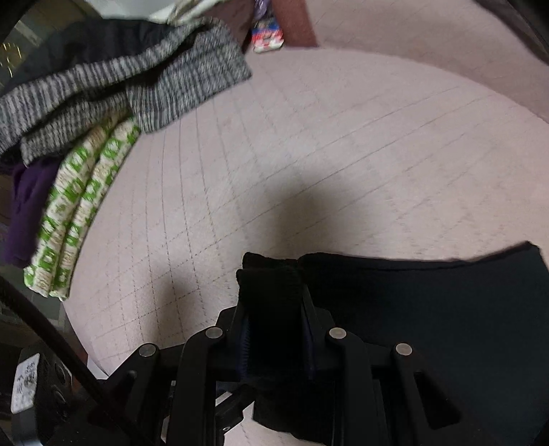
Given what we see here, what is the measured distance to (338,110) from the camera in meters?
0.240

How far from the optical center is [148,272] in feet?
0.777

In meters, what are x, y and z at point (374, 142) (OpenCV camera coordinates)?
(0.107, -0.087, 0.210)

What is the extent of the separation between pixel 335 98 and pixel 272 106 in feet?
0.284

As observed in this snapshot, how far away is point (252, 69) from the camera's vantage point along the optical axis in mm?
342

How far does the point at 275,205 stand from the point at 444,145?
205 mm

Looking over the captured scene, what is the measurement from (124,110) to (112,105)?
43 mm

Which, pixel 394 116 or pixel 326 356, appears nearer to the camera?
pixel 326 356

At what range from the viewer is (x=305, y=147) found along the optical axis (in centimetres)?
23.4

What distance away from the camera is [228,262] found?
21.1 centimetres

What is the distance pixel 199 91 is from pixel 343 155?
29.2 cm

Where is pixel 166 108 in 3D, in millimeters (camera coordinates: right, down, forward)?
(-206, -223, 346)

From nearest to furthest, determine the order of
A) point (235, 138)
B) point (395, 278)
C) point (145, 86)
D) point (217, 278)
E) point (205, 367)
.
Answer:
1. point (205, 367)
2. point (395, 278)
3. point (217, 278)
4. point (235, 138)
5. point (145, 86)

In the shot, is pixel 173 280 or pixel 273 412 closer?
pixel 273 412

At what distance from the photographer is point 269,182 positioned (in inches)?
9.07

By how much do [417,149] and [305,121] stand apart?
13.5cm

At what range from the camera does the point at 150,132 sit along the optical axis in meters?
0.368

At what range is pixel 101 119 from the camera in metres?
0.281

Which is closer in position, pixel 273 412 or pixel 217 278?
pixel 273 412

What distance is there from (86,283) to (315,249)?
39.0 centimetres

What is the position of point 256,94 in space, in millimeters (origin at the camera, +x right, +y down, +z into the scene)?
(-27, -199, 301)

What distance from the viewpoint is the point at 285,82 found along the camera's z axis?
29.4 cm

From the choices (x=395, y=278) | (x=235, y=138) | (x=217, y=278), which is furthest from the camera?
(x=235, y=138)
